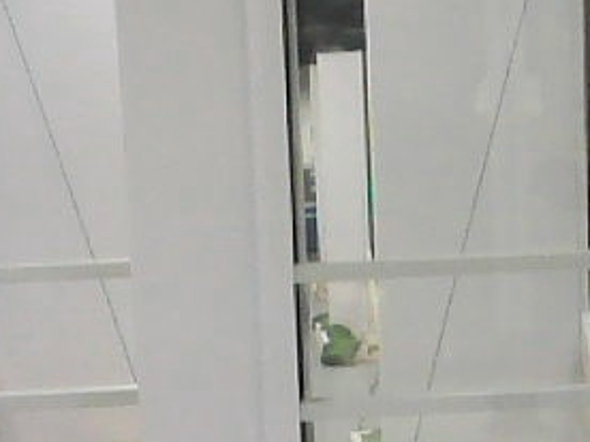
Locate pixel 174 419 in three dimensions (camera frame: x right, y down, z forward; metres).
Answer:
(-0.056, 0.093, 0.488)

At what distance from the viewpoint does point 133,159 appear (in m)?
0.569

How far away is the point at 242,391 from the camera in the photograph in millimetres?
487

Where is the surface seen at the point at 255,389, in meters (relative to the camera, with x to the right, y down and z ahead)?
(-0.018, 0.078, 0.486)

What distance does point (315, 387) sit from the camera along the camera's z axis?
56.5 centimetres

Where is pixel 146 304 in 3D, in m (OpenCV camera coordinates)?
(-0.074, 0.042, 0.526)

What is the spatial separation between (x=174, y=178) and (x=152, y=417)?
116mm

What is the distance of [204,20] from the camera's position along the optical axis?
1.667ft

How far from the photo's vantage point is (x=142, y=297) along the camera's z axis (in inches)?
20.69

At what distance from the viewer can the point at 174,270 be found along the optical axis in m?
0.522

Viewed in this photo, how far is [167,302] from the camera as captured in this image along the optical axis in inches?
20.66

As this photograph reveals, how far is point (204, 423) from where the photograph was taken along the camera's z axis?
0.487 meters

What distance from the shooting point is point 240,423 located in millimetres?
480
